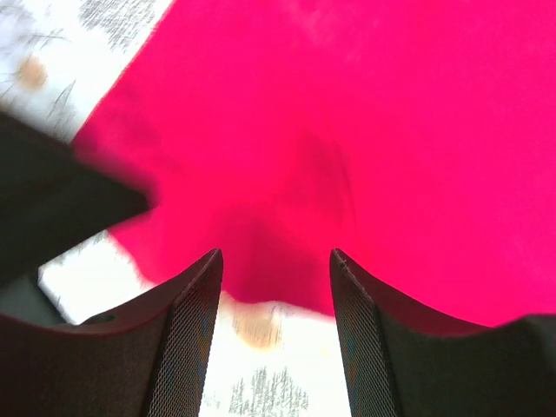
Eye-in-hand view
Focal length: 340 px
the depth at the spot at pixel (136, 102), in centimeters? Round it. About 20 cm.
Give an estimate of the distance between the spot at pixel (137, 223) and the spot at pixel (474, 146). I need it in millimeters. About 195 mm.
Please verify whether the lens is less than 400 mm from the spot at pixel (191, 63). Yes.
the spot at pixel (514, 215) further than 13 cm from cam Yes.
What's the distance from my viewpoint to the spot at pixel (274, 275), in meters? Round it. About 0.20 m.
